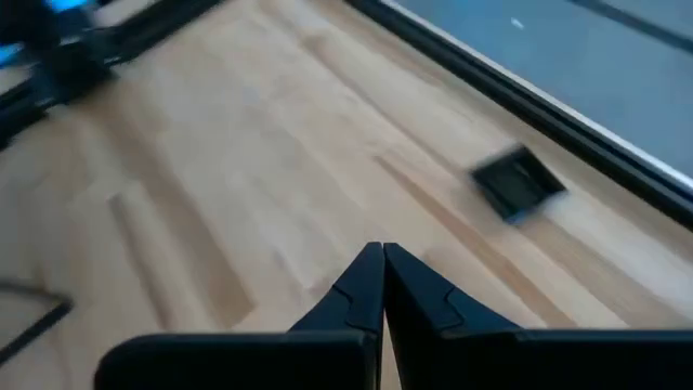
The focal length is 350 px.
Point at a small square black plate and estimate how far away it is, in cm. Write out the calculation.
Location: (518, 184)
Edge pixels: (488, 201), (542, 164)
Size in pixels = sqrt((542 - 488)**2 + (201 - 164)**2) = 65 px
Physical size ~ 6.0 cm
Depth = focal length * physical size / size in pixels = 350 * 6.0 / 65 = 32.3 cm
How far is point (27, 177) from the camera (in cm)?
46.1
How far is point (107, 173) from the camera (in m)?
0.436
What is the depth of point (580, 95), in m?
1.372
